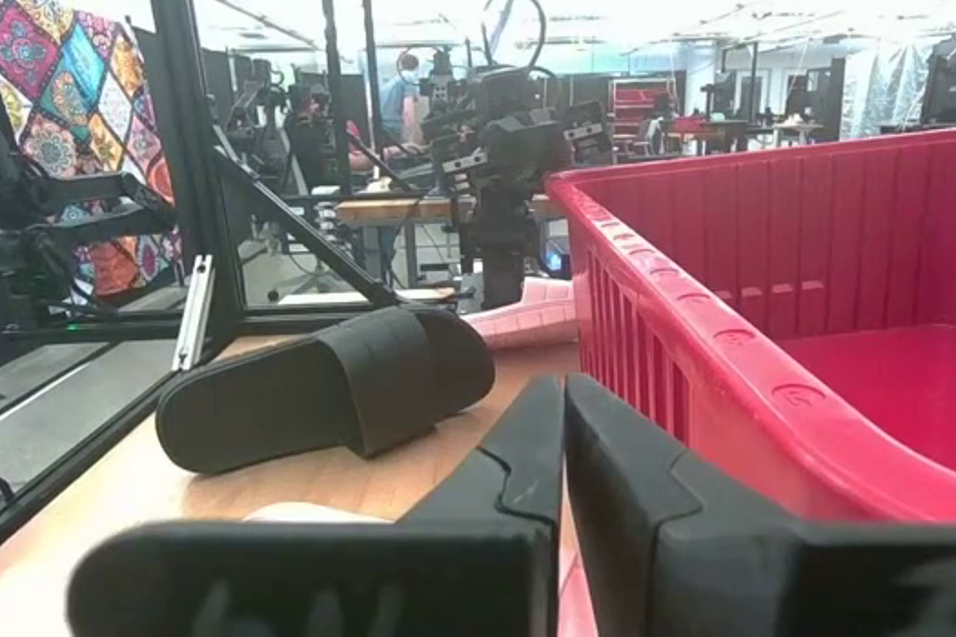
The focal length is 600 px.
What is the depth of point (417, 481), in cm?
44.8
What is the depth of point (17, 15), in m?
2.968
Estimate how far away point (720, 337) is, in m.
0.147
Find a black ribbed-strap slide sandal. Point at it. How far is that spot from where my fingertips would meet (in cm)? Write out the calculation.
Where the fingertips would meet: pixel (567, 409), depth ≈ 10.9 cm
Black ribbed-strap slide sandal: pixel (352, 388), depth ≈ 44.6 cm
Ahead = object depth - fingertip depth = 44.6 - 10.9 = 33.7 cm
Right of the fingertips ≈ -12.9 cm
Down from the fingertips ≈ 4.2 cm
Straight-line distance = √(ahead² + right² + down²) = √(33.7² + (-12.9)² + 4.2²) = 36.3 cm
